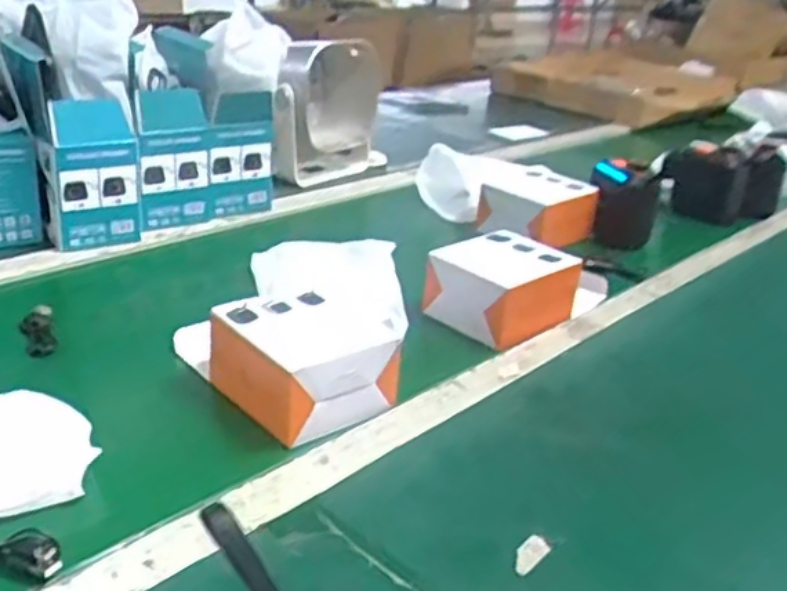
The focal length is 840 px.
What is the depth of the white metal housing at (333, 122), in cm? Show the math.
Edges: (325, 39), (325, 183)
True size: about 19.7 cm
Size in pixels = 183 - 39 = 144 px
Distance = focal length * true size / size in pixels = 840 * 19.7 / 144 = 114.9 cm
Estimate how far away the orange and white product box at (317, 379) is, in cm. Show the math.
Edges: (208, 368), (399, 368)
True size: about 14.4 cm
Size in pixels = 399 - 208 = 191 px
Distance = focal length * true size / size in pixels = 840 * 14.4 / 191 = 63.3 cm
